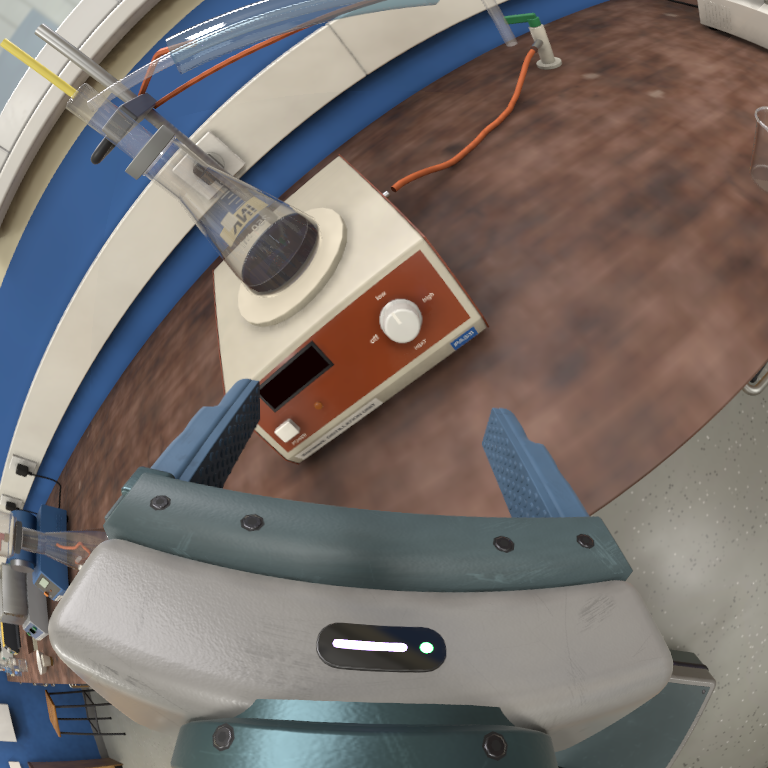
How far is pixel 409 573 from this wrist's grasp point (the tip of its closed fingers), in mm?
105

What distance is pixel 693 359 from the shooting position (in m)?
0.194

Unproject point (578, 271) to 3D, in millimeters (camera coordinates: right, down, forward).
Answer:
(155, -90, 262)

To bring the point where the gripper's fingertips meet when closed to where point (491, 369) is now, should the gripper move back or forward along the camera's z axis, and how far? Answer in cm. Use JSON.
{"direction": "forward", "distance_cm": 11.1}

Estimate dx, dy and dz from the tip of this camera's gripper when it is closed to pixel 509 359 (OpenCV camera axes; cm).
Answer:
(9.8, -3.2, 10.6)

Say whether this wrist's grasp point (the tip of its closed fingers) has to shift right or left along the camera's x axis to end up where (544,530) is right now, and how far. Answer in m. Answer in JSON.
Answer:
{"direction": "right", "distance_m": 0.040}

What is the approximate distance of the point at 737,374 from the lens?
0.172 metres

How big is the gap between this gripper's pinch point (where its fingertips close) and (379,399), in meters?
0.132

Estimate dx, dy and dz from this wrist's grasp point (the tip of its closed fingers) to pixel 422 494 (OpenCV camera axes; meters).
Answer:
(0.032, 0.068, 0.103)

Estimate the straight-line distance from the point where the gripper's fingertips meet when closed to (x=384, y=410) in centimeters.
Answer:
14.7

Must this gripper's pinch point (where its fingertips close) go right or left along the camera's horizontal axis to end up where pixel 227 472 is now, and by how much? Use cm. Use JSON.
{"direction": "left", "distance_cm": 5.2}

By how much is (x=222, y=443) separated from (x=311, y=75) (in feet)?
1.867

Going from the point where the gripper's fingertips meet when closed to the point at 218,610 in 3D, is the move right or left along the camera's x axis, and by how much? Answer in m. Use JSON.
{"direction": "left", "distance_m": 0.021}

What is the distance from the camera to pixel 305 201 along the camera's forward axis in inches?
13.72

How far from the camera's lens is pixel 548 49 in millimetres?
347

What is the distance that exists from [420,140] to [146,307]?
58.7 centimetres

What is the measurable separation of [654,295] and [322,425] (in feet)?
0.920

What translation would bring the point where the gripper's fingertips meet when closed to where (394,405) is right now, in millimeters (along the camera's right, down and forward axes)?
(13, 4, 144)

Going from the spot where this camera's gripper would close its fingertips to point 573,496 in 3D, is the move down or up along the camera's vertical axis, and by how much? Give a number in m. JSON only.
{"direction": "down", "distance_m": 0.023}

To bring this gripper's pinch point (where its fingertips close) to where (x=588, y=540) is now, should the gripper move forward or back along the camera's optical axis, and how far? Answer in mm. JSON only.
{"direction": "back", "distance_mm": 93}
